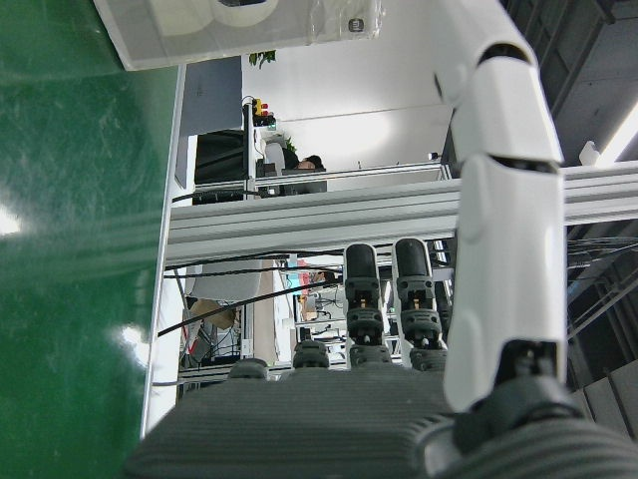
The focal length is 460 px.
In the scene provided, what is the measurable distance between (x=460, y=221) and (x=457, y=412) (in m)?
0.037

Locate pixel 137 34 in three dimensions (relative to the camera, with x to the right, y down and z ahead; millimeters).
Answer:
(-107, -121, 268)

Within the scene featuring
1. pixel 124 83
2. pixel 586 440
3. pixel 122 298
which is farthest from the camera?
pixel 124 83

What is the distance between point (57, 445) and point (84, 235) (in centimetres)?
9.1

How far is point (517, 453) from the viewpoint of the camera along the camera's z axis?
74 millimetres

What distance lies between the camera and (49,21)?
19.8cm

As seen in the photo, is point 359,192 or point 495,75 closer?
point 495,75

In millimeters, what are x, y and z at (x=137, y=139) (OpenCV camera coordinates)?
(-120, -68, 303)

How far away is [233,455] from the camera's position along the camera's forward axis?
8.4 cm

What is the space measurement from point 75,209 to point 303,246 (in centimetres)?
30.7

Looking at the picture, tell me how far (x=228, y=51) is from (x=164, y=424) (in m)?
0.255

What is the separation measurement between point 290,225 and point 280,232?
0.044 feet

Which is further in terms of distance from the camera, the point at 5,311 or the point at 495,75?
the point at 5,311

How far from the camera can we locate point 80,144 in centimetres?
21.9

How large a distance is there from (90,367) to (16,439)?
2.25 inches

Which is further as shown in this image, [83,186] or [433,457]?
[83,186]

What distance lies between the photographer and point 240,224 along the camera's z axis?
505 millimetres

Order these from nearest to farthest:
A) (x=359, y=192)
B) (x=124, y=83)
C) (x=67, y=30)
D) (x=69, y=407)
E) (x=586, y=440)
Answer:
(x=586, y=440) → (x=69, y=407) → (x=67, y=30) → (x=124, y=83) → (x=359, y=192)

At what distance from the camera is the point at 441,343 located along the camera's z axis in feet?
0.716

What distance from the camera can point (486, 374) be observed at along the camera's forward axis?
8.3cm

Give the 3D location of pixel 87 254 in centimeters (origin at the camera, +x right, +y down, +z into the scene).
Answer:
(-11.0, 0.6, 21.9)

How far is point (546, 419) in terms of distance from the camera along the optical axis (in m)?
0.077

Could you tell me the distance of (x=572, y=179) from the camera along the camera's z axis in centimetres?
50.7
